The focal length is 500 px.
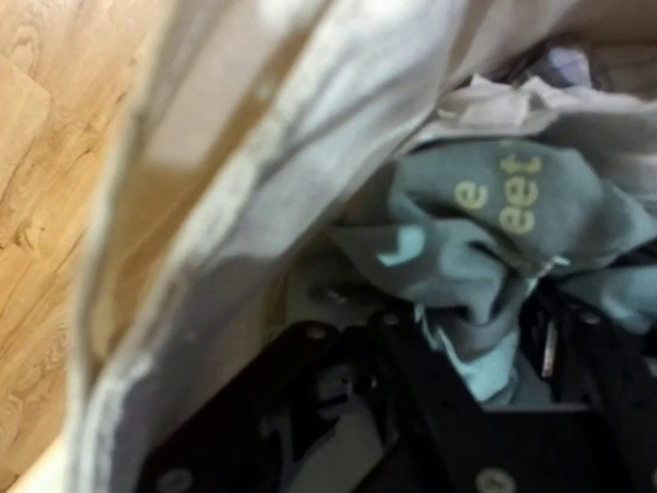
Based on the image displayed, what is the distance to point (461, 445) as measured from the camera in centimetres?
7.4

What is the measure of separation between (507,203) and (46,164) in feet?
3.256

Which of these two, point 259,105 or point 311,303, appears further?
point 311,303

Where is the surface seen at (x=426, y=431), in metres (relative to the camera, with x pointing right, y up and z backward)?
(0.016, -0.030, -0.079)

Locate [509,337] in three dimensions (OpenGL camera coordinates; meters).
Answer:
(0.047, -0.024, -0.128)

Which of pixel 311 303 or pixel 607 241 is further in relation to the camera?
pixel 311 303

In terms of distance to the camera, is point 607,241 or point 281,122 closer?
point 281,122

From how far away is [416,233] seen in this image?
116 mm

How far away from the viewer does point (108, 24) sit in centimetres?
81.5

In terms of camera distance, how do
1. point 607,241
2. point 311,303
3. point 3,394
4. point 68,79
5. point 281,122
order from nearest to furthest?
point 281,122 → point 607,241 → point 311,303 → point 68,79 → point 3,394

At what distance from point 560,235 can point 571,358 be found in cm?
3.1

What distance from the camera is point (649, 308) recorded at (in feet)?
0.375

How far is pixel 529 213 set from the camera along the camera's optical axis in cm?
10.9

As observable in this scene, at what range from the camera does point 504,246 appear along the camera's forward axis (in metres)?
0.115

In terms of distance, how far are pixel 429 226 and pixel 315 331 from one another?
3.7 cm

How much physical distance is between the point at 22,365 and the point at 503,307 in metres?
1.270

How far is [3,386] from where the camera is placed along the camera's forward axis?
1.188 meters

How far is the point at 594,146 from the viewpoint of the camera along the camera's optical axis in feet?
0.359

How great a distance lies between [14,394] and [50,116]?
0.671 meters

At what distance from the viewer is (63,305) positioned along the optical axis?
1.067 m

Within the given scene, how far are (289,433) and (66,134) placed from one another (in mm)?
940

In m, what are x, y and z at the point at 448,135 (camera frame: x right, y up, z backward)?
(0.027, 0.025, -0.112)

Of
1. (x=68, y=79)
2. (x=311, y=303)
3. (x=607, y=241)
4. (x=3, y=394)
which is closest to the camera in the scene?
(x=607, y=241)
